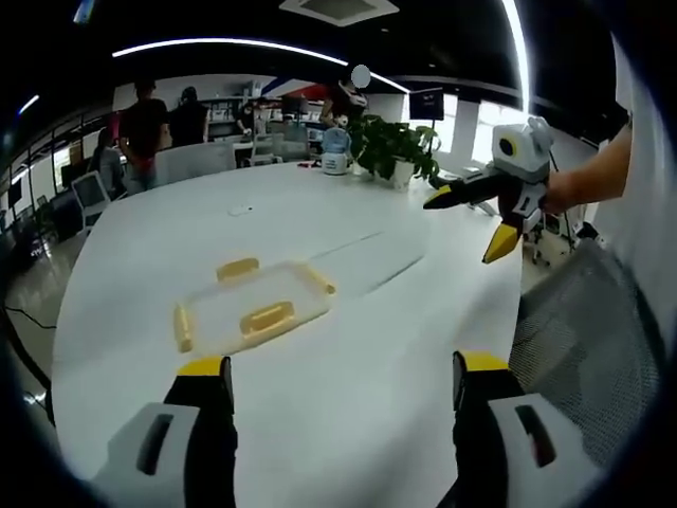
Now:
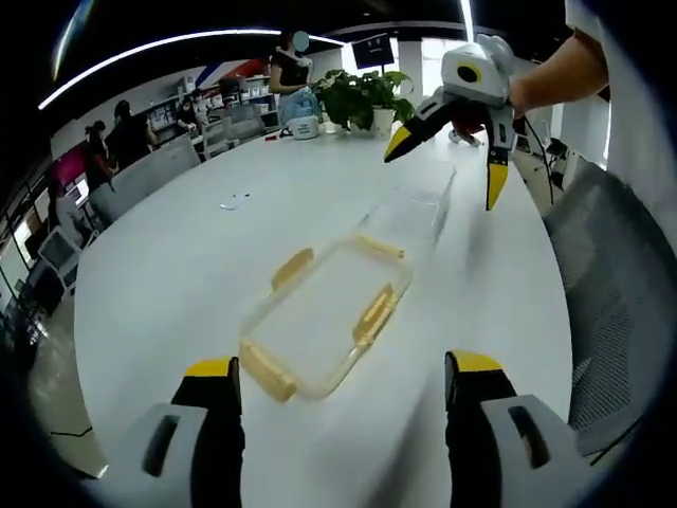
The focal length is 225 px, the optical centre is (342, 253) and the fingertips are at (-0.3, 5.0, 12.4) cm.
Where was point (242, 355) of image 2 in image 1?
[175, 312]
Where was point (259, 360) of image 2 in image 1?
[182, 318]
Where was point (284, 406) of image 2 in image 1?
[179, 355]
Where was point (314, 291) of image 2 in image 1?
[247, 292]
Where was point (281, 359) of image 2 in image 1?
[194, 325]
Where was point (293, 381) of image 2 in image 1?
[189, 339]
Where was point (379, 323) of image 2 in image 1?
[273, 331]
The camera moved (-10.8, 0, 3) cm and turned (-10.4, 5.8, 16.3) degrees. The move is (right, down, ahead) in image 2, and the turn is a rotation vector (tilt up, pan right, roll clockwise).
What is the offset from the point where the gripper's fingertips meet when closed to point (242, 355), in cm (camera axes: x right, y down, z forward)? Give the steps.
In image 1: (175, 312)
Lens distortion: too large to triangulate
Estimated depth ≈ 17.2 cm
Right of the camera ≈ -9.0 cm
Down from the camera ≈ 9.1 cm
From the fingertips = (right, down, depth) − fingertips = (-9.0, 9.1, 17.2) − (-0.3, 5.0, 12.4) = (-8.7, 4.1, 4.8) cm
Would the fingertips close on that exact spot? no
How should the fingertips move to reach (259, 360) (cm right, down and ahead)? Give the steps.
In image 1: (182, 318)
Lens distortion: too large to triangulate
Estimated depth ≈ 16.3 cm
Right of the camera ≈ -6.9 cm
Down from the camera ≈ 8.9 cm
From the fingertips = (right, down, depth) − fingertips = (-6.9, 8.9, 16.3) − (-0.3, 5.0, 12.4) = (-6.6, 3.9, 3.9) cm
Would the fingertips close on that exact spot? no
